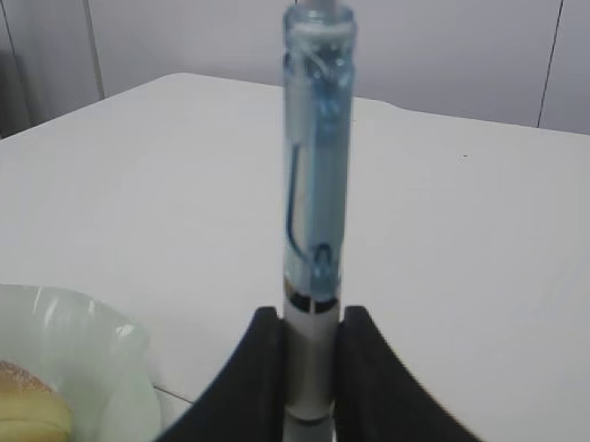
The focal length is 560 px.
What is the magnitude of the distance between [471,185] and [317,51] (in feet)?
1.847

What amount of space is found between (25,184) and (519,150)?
0.599 m

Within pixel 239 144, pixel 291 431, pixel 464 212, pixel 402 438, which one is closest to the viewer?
pixel 402 438

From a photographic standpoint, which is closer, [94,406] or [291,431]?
[291,431]

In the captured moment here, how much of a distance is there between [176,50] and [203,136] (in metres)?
0.393

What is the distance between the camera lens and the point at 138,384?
31.8 cm

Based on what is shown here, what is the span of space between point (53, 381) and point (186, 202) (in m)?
0.275

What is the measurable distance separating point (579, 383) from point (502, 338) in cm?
5.7

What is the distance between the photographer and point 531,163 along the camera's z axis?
0.658 m

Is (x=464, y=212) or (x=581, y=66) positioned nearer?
(x=464, y=212)

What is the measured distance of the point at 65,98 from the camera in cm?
139.1

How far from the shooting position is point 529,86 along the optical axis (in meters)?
0.822

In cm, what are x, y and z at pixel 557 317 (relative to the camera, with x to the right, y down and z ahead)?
(19.6, 7.2, 41.5)

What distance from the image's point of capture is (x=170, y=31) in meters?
1.074

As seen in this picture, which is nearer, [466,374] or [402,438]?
[402,438]

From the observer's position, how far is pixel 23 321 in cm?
37.3

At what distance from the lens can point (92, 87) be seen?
4.243 feet

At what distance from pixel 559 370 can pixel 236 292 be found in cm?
24.4

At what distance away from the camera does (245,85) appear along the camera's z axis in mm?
995

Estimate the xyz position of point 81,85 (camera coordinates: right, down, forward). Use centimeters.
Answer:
(-49.9, -31.7, 132.0)

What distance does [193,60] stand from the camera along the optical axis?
1.082 m

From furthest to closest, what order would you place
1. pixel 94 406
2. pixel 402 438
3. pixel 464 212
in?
pixel 464 212
pixel 94 406
pixel 402 438

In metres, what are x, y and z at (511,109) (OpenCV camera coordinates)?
(0.334, -0.173, 0.851)
